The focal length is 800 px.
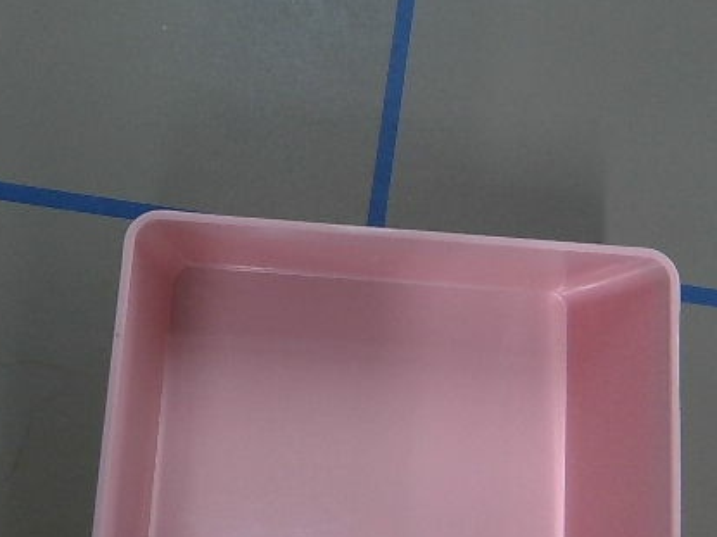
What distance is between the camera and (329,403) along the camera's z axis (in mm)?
439

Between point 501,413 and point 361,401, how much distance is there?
0.078 metres

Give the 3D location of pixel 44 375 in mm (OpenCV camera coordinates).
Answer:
(-170, 58, 424)

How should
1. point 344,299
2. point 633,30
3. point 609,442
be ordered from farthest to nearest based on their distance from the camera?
point 633,30, point 344,299, point 609,442

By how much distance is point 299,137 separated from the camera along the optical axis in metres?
0.457

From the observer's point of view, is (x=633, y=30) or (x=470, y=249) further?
(x=633, y=30)

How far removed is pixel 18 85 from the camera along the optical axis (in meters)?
0.439

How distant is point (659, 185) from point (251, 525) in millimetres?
303

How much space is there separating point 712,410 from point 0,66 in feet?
1.473

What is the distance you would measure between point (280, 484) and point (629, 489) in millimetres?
175

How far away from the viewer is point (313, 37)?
0.464m

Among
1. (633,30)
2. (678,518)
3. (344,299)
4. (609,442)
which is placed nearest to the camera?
(678,518)

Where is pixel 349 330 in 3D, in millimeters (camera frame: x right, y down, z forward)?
(-5, 34, 445)

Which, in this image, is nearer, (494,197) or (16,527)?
(16,527)

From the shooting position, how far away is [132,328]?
1.135 feet

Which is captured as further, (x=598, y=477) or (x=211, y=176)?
(x=211, y=176)

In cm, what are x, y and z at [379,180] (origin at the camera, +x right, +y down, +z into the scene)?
(1.2, -5.1, 46.0)

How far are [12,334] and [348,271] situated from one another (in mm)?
185

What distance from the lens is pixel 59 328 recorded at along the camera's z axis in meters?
0.428

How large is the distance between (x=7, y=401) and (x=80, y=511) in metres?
0.070

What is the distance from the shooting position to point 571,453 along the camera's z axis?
1.467 feet

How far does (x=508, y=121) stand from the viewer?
474 mm

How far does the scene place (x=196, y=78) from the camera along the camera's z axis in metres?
0.453
